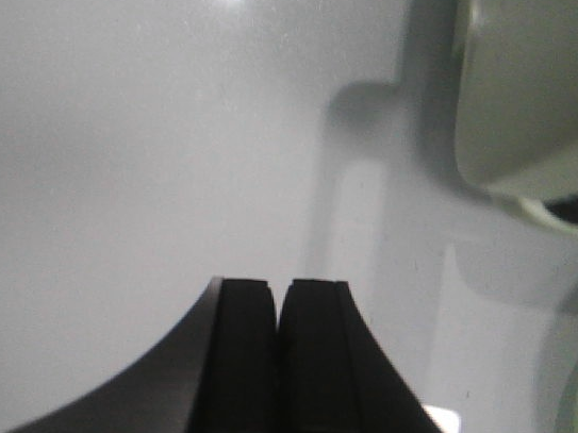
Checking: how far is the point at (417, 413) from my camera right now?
0.08 m.

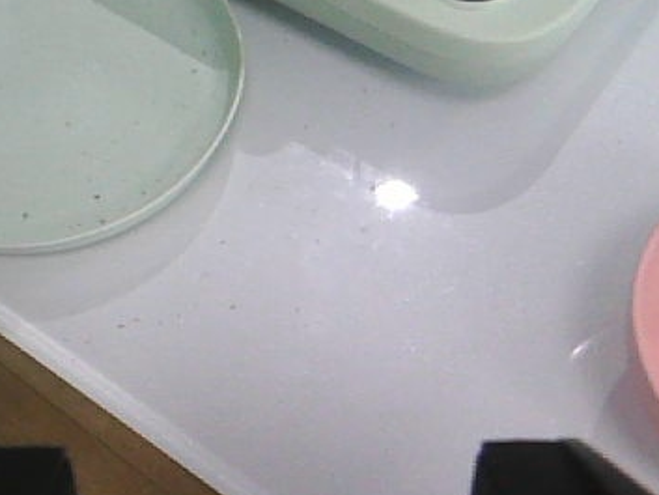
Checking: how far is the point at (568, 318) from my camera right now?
0.38 m.

